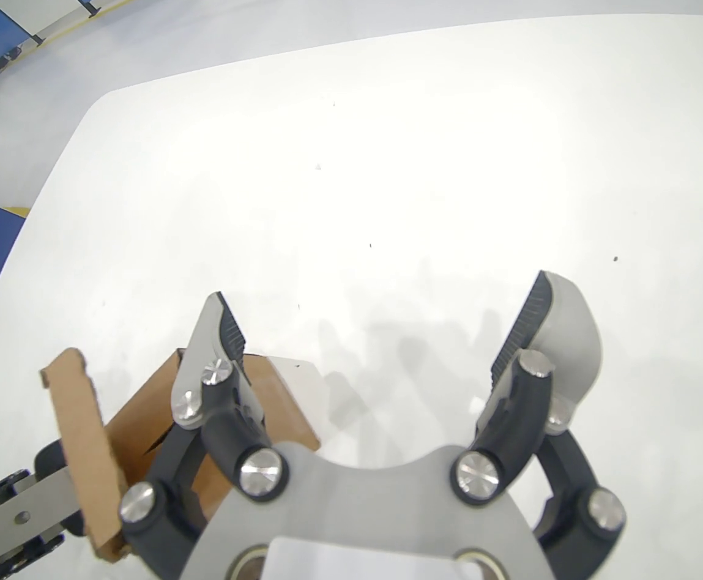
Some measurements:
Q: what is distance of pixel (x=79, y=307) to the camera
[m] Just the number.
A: 0.340
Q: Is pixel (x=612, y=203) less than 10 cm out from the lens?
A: No.
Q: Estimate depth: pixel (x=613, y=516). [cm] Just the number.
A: 5.9
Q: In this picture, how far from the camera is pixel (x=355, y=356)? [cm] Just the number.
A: 21.7
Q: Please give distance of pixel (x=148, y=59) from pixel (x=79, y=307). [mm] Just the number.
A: 2730
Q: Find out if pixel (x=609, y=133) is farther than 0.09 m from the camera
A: Yes.
